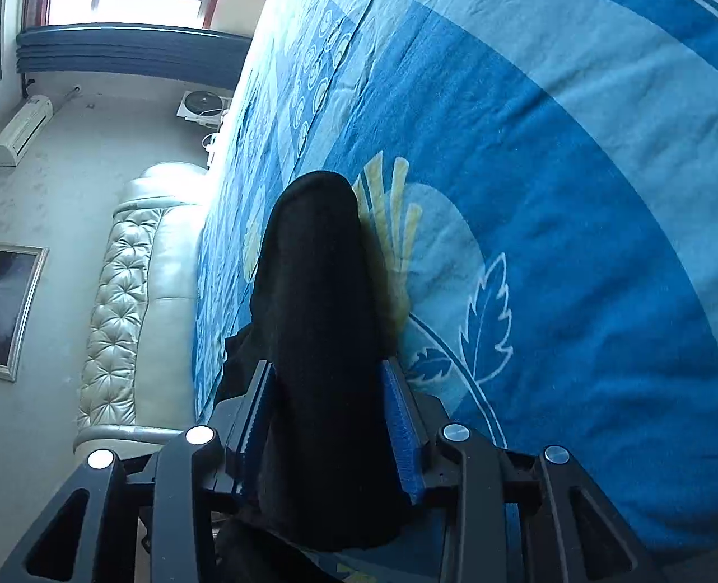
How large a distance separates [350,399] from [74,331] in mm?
1955

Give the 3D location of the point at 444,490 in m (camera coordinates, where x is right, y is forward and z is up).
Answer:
(0.020, 0.067, -0.045)

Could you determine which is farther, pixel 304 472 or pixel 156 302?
pixel 156 302

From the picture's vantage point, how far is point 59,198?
5.399ft

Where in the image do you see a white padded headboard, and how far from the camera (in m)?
[128, 300], 1.364 m

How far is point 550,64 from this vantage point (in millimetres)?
75

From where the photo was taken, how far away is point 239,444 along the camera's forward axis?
0.257ft

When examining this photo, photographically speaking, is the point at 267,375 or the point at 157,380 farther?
the point at 157,380

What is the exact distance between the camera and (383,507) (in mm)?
107

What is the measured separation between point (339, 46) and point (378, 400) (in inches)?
10.84

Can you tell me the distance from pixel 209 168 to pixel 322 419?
2.344 meters

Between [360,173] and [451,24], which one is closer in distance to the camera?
[451,24]

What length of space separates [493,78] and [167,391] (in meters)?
1.453

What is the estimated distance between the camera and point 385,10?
16.7 centimetres

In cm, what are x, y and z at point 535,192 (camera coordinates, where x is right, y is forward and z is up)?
(5.1, 8.6, 2.8)

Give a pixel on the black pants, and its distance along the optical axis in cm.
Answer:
[318, 300], 13.0 cm

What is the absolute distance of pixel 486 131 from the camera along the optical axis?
0.336 ft

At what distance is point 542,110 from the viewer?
0.081m

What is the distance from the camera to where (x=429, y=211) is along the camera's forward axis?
0.428 ft
